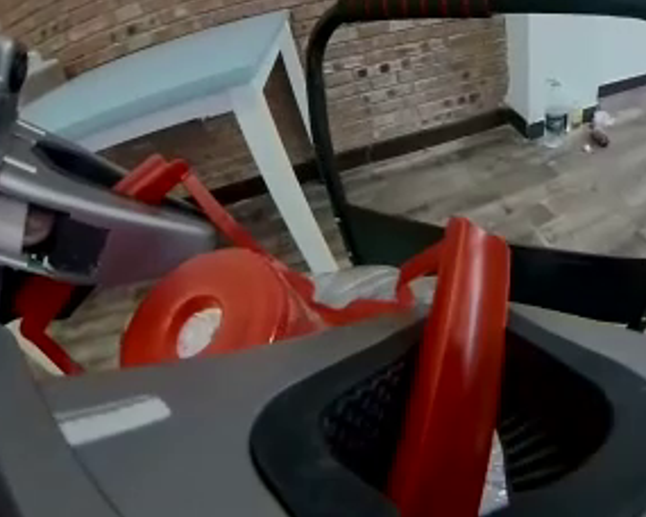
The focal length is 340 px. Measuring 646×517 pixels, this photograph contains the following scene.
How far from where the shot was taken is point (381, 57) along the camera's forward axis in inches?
47.09

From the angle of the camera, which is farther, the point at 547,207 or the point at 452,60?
the point at 452,60

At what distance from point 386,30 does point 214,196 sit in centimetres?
103.7

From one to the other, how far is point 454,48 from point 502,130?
1.567 ft

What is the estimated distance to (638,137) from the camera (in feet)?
3.247

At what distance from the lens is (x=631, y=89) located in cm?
120.6

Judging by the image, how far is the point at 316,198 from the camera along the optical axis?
1481 millimetres

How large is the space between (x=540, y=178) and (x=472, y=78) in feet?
1.841

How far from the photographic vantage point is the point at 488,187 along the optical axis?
45.95 inches

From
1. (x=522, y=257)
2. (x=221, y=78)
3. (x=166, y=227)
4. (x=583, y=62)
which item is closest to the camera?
(x=166, y=227)

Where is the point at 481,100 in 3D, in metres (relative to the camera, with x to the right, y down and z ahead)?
(0.689, -0.702, 1.318)

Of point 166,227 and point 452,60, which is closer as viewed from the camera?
point 166,227

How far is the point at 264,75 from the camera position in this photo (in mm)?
639

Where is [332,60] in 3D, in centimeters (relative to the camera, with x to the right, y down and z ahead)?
(-1.3, -74.6, 121.1)

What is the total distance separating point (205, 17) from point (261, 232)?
82.8 centimetres

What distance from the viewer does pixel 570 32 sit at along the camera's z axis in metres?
0.883

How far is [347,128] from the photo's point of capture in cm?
141.9

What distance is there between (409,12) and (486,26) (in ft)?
3.876

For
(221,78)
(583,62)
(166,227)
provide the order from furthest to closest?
(583,62), (221,78), (166,227)

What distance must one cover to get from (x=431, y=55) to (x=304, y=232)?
0.946 m

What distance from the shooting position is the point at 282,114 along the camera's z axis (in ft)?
4.521

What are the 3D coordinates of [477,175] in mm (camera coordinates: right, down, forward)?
(592, -308, 1230)
